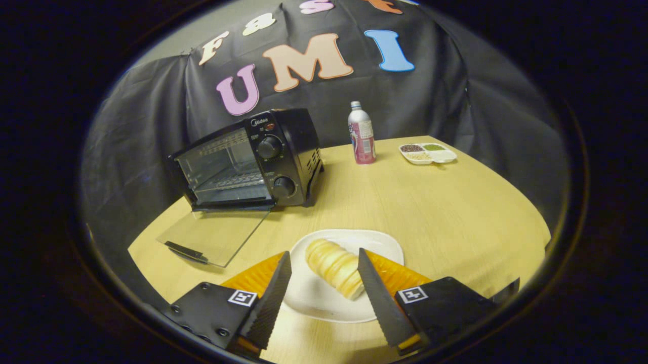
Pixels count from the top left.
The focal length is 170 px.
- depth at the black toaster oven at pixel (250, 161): 50.9 centimeters
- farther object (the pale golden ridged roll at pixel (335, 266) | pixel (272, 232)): pixel (272, 232)
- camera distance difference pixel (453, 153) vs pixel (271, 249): 13.3 centimeters
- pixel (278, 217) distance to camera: 30.1 centimeters
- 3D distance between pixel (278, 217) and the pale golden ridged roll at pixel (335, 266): 18.4 centimeters
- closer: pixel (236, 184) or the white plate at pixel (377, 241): the white plate at pixel (377, 241)
